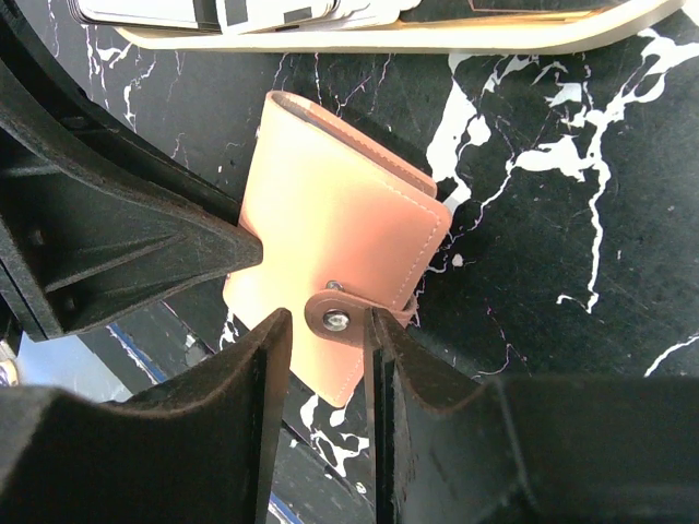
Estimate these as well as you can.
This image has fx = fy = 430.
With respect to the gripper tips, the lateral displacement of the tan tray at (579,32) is 4.7cm to the right.
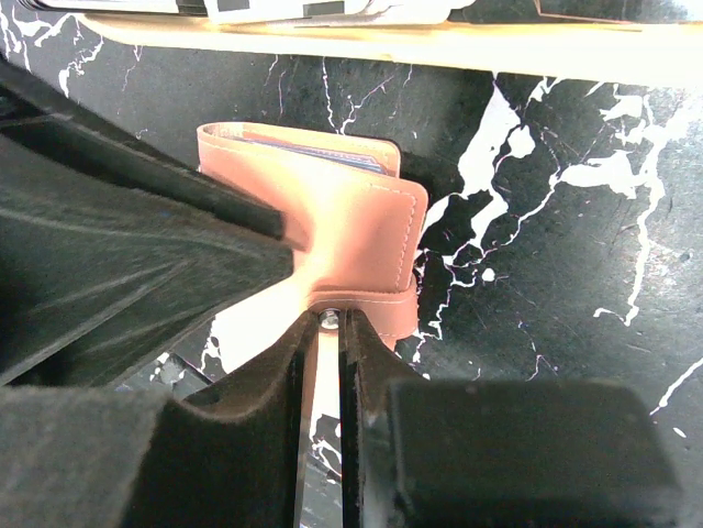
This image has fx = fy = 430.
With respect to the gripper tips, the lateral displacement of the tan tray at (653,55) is 5.7cm to the right.
